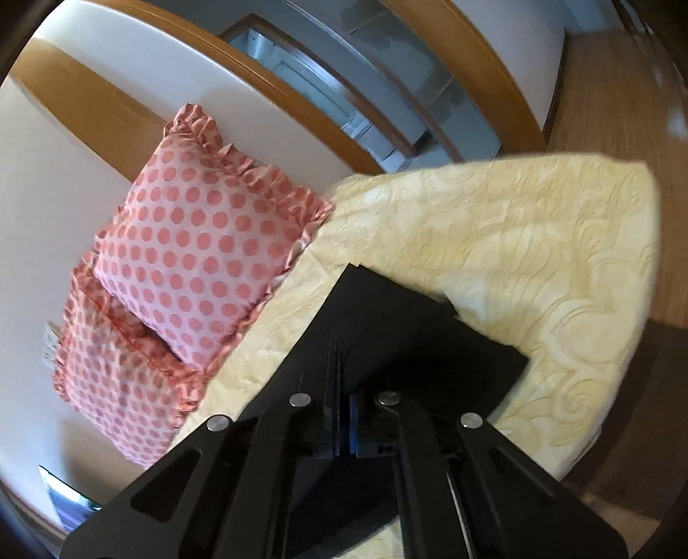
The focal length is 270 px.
The scene depth at the surface at [160, 202] is 38 centimetres.
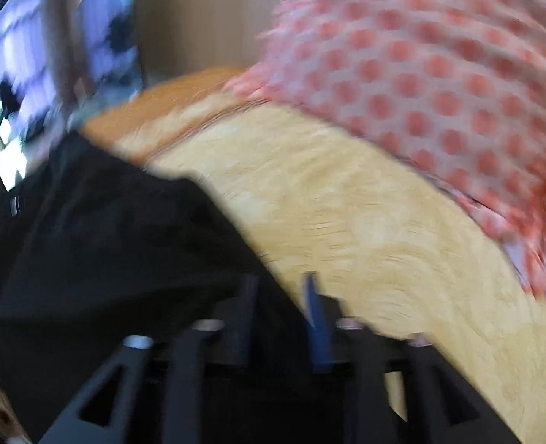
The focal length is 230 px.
The scene depth at the surface at [329, 325] is 8 centimetres.
